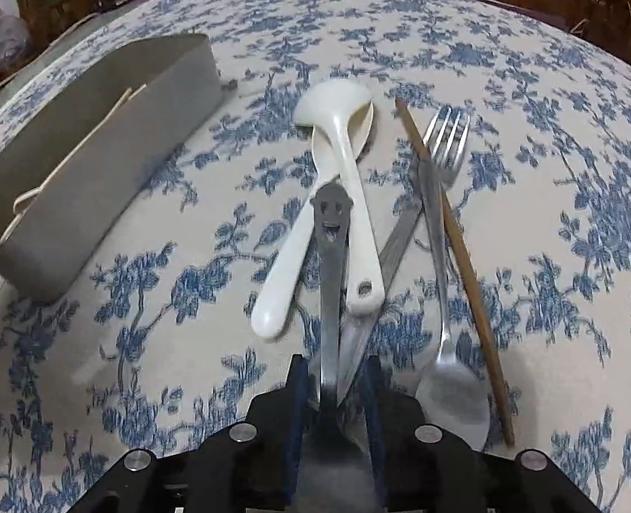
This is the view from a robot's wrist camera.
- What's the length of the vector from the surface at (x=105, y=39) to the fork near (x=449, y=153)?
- 0.623 m
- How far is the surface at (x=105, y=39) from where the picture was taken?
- 0.447 m
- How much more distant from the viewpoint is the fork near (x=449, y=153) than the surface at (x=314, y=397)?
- 0.067 m
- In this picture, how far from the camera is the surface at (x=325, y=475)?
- 0.100 m
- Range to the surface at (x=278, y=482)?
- 0.064 m
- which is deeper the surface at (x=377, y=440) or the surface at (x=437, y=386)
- the surface at (x=437, y=386)
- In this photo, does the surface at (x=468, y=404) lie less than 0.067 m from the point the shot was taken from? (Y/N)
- N
